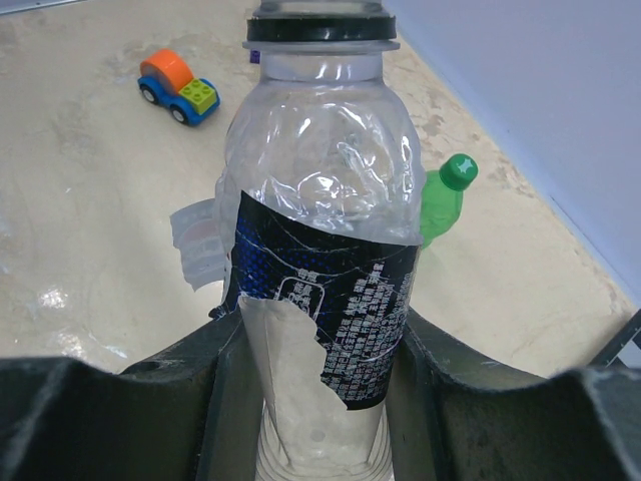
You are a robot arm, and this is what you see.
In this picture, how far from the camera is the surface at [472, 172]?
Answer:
The surface at [472, 172] appears at a camera distance of 35.9 centimeters.
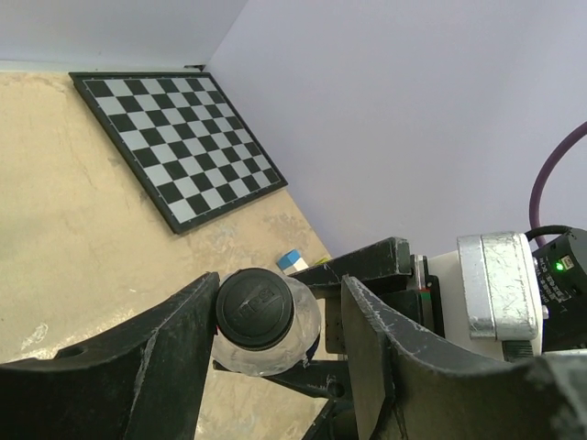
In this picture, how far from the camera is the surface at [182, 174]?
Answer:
The surface at [182, 174] appears at a camera distance of 61.6 centimeters.
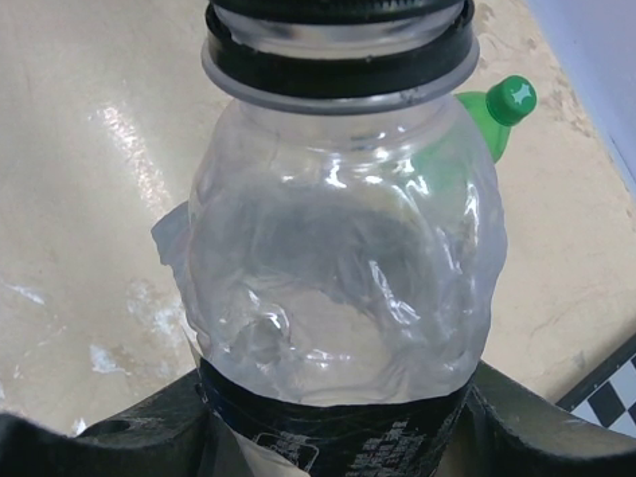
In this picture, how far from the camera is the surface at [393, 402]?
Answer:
The surface at [393, 402] appears at a camera distance of 6.8 centimeters.
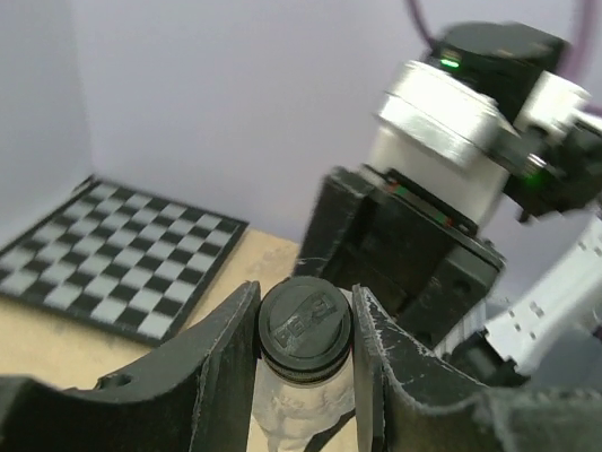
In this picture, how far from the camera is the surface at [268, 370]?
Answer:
The surface at [268, 370] appears at a camera distance of 13.4 centimeters.
